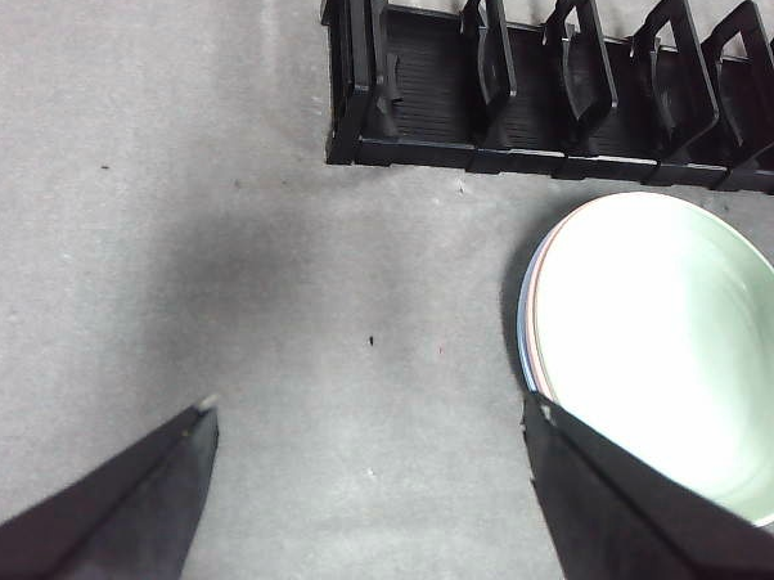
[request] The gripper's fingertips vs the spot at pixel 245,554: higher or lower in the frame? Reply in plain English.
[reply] The gripper's fingertips are higher in the frame.
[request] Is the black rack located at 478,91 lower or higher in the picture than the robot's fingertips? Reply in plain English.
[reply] The black rack located at 478,91 is higher in the picture.
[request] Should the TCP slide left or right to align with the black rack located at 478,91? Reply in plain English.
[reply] Right!
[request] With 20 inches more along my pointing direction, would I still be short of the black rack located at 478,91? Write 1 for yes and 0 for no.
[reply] 0
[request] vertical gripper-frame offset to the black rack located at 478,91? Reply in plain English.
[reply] Target offset 1.8 inches up.
